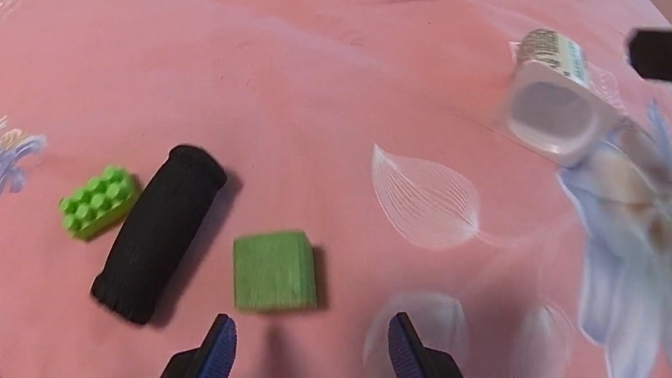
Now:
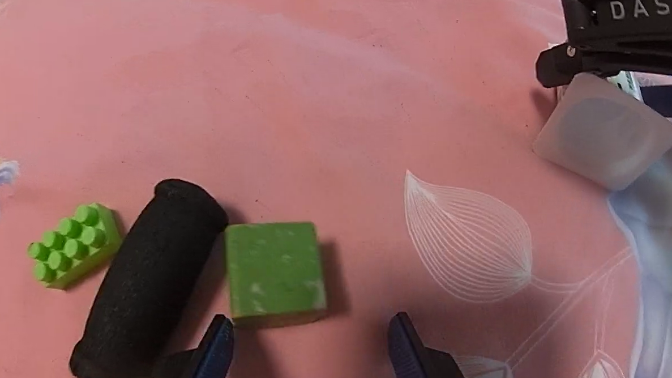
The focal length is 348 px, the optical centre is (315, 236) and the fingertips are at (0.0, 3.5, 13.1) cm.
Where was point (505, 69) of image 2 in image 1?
[468, 64]
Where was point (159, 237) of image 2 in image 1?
[171, 192]
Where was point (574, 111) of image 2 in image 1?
[523, 94]
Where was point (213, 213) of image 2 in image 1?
[216, 172]
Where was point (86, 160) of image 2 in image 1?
[107, 133]
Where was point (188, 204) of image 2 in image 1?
[196, 163]
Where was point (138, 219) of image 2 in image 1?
[153, 178]
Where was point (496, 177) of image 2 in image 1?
[451, 151]
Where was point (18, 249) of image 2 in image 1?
[44, 208]
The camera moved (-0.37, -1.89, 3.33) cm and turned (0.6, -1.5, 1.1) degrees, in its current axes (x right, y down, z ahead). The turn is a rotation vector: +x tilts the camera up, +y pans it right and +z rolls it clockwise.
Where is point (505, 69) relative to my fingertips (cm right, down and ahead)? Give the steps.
Same point in image 1: (468, 64)
Lens distortion: too large to triangulate
Estimated depth ≈ 15.7 cm
Right of the camera ≈ 10.7 cm
Down from the camera ≈ -9.3 cm
Offset = (right, down, depth) - fingertips = (10.7, -9.3, 15.7) - (0.0, 3.5, 13.1) = (10.7, -12.8, 2.6) cm
Is that point where the fingertips would close? no
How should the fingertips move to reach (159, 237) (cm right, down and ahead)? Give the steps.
Same point in image 1: (171, 192)
Lens distortion: too large to triangulate
Estimated depth ≈ 11.3 cm
Right of the camera ≈ -5.5 cm
Down from the camera ≈ 0.0 cm
Offset = (right, down, depth) - fingertips = (-5.5, 0.0, 11.3) - (0.0, 3.5, 13.1) = (-5.5, -3.5, -1.8) cm
Is that point where the fingertips would close? no
